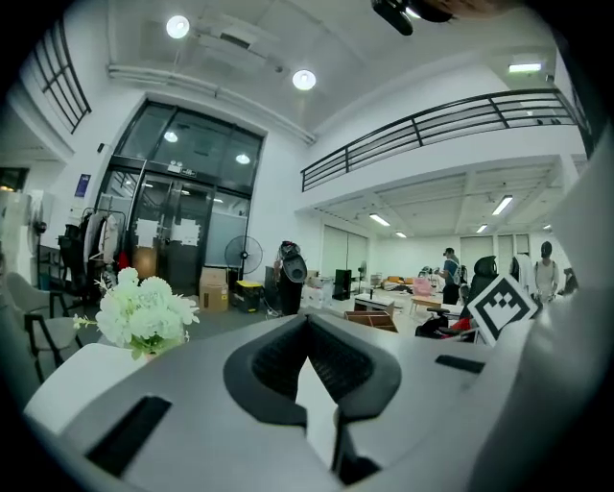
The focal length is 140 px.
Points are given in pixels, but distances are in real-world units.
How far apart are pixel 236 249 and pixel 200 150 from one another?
8.998ft

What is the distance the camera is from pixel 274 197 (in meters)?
3.894

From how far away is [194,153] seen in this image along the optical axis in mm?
2747

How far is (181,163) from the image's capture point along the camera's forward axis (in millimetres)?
2575

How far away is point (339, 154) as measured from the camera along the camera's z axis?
3437mm

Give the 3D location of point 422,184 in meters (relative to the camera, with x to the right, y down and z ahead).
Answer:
(2.351, -1.207, 2.344)

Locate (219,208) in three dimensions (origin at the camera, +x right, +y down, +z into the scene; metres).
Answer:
(-2.123, -0.883, 3.220)

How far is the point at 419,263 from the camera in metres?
5.762

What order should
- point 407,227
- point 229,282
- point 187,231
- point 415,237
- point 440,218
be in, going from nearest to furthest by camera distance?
point 187,231 < point 229,282 < point 440,218 < point 407,227 < point 415,237

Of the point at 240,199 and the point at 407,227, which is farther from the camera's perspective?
the point at 407,227

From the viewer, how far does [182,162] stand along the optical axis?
8.509 feet

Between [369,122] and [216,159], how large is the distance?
398.5cm

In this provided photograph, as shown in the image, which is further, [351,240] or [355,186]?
[351,240]

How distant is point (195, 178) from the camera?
275.4 cm

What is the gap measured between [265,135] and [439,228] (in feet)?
23.814

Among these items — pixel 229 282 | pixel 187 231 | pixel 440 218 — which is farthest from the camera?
pixel 440 218

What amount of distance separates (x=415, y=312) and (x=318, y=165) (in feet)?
16.579

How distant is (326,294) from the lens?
4.188 meters

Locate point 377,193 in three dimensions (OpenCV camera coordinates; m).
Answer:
(1.657, -1.163, 3.065)

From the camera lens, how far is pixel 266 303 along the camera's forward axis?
3133 mm

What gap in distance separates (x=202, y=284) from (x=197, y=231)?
1338 mm

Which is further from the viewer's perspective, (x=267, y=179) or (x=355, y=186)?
(x=267, y=179)

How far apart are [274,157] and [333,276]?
4659 millimetres
